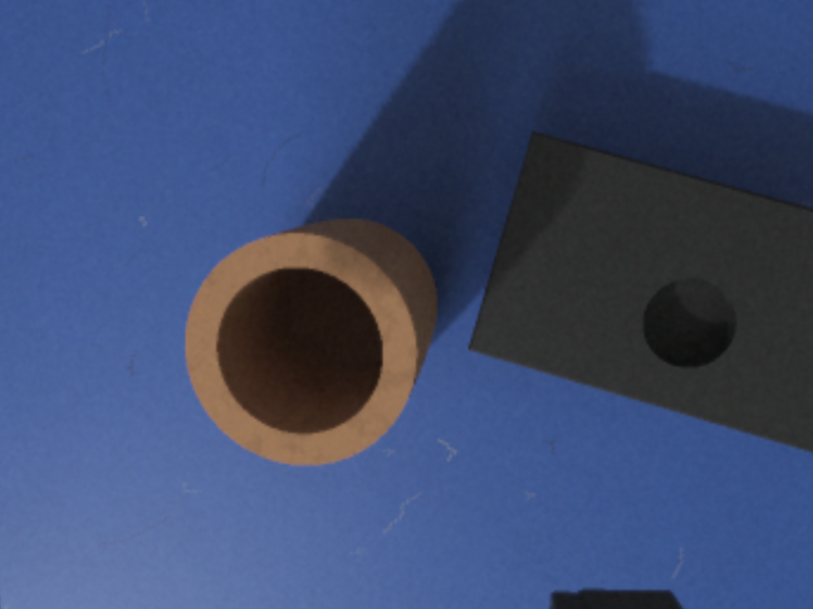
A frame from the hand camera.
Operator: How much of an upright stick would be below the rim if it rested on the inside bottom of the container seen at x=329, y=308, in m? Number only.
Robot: 0.035
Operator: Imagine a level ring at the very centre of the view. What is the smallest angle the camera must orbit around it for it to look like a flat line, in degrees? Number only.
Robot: 78
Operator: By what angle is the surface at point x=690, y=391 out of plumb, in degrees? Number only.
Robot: 90
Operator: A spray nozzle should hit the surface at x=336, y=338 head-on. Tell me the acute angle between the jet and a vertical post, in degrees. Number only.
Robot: 0
